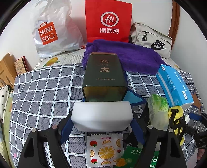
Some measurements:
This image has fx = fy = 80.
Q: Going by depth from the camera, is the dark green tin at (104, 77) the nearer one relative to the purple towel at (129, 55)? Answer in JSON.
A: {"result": true}
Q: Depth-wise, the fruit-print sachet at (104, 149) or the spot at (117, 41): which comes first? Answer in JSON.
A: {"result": "fruit-print sachet at (104, 149)"}
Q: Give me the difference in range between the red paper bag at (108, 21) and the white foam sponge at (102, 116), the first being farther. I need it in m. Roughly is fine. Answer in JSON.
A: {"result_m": 0.18}
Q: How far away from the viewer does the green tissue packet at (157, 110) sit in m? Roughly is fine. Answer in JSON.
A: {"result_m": 0.12}
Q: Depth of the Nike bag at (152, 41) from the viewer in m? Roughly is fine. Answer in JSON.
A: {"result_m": 0.32}
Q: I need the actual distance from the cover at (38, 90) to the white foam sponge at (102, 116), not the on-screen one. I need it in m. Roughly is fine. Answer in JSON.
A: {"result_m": 0.22}
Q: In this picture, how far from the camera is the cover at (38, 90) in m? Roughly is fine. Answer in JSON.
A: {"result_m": 0.18}
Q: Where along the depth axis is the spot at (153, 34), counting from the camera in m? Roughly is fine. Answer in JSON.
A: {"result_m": 0.31}
